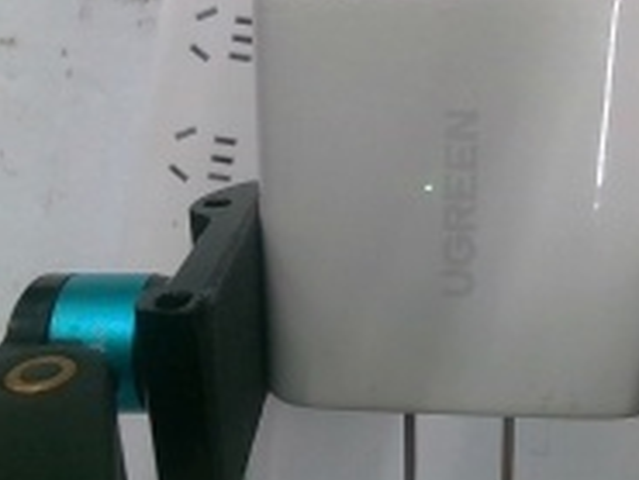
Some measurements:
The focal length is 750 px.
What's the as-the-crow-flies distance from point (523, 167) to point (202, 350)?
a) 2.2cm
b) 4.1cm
b
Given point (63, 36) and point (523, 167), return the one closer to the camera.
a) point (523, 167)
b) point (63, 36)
a
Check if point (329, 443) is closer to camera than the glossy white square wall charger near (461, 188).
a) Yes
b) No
b
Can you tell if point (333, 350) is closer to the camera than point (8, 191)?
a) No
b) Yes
b
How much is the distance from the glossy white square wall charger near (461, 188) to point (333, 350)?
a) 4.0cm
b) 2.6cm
b
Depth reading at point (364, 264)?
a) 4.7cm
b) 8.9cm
b
